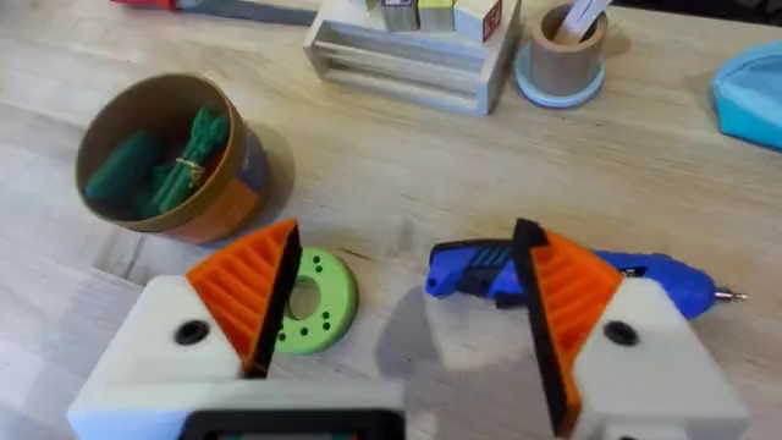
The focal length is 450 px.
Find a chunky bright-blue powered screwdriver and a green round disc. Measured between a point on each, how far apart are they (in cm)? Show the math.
Chunky bright-blue powered screwdriver: pixel (471, 263), depth ≈ 34.2 cm
Green round disc: pixel (310, 334), depth ≈ 36.3 cm
Gap across the image ≈ 14.0 cm
Depth gap = 36.3 - 34.2 = 2.1 cm
Total distance = sqrt(gap across the image^2 + depth gap^2) = sqrt(14.0^2 + 2.1^2) = 14.2 cm
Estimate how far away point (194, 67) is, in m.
0.51
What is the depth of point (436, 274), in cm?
34.6
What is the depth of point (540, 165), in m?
0.40
